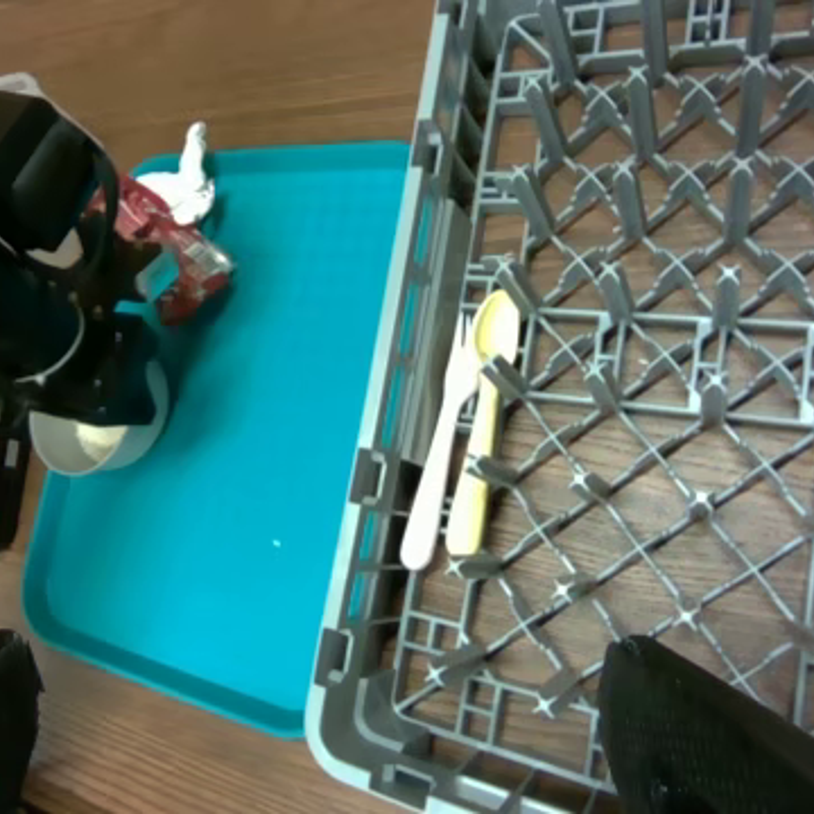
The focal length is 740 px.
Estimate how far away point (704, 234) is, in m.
0.421
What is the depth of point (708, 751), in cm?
7.0
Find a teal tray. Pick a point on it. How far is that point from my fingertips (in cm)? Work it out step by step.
Where the fingertips would meet: pixel (315, 672), depth ≈ 9.5 cm
Teal tray: pixel (184, 541), depth ≈ 54.9 cm
Forward = object depth - fingertip depth = 54.9 - 9.5 = 45.4 cm
Right of the fingertips ≈ -9.9 cm
Down from the fingertips ≈ 6.9 cm
Total distance = sqrt(forward^2 + right^2 + down^2) = sqrt(45.4^2 + (-9.9)^2 + 6.9^2) = 47.0 cm
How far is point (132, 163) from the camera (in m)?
0.665
